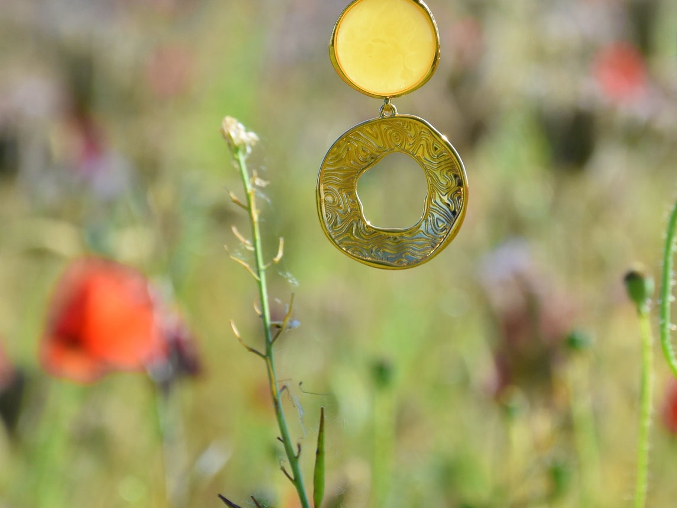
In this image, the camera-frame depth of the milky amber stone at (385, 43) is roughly 297 mm.
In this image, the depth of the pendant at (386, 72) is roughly 298 mm.
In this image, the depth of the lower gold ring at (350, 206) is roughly 286 mm.
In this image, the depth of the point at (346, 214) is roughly 285 mm.
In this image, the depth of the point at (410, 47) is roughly 297 mm.
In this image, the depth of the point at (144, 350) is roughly 371 mm.
